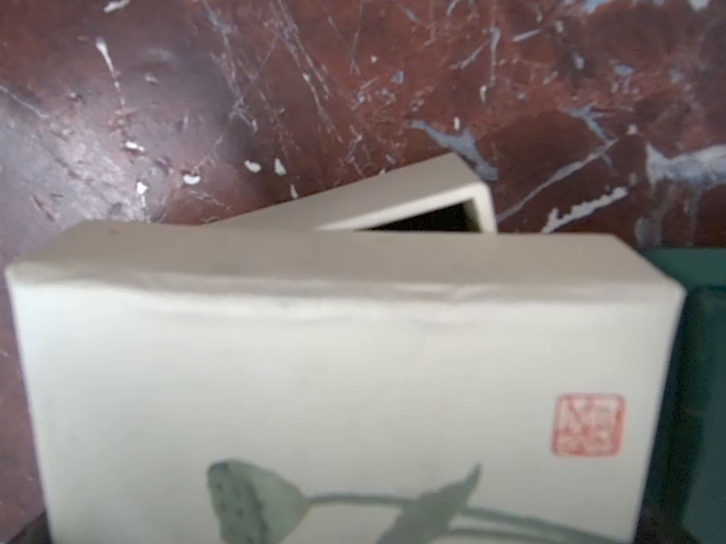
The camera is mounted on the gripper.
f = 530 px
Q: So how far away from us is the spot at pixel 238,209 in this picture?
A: 4.8 inches
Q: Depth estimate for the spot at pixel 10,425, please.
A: 5.6 inches
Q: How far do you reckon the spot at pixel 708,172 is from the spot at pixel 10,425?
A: 7.2 inches
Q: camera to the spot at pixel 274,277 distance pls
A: 2.8 inches
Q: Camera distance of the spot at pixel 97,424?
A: 2.9 inches
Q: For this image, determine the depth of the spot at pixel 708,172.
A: 4.7 inches
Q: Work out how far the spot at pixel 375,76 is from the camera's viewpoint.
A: 4.4 inches
